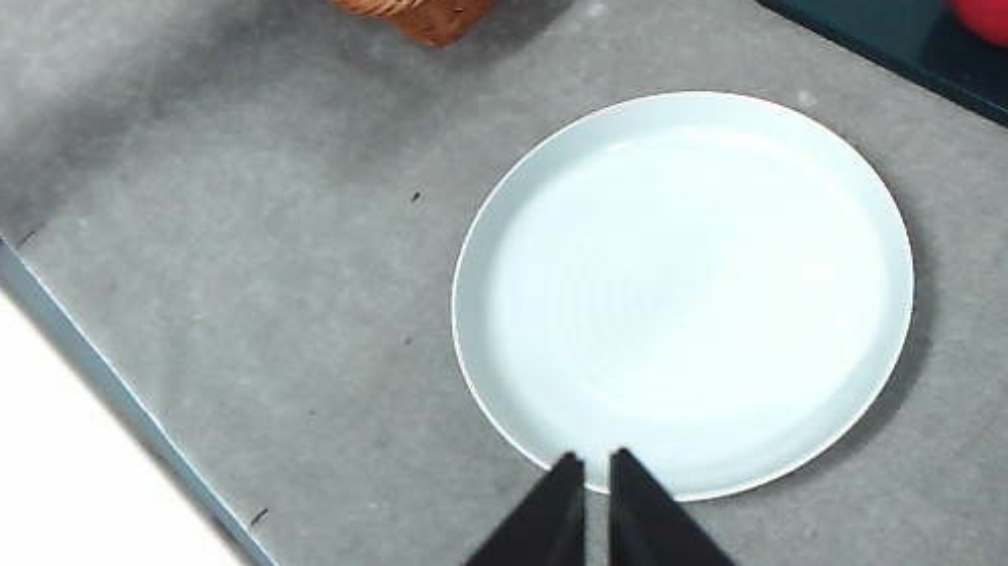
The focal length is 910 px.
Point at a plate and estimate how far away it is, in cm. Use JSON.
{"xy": [686, 272], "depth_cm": 38.4}
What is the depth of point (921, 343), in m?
0.351
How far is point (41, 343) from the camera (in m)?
0.446
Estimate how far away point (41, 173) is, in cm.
50.2
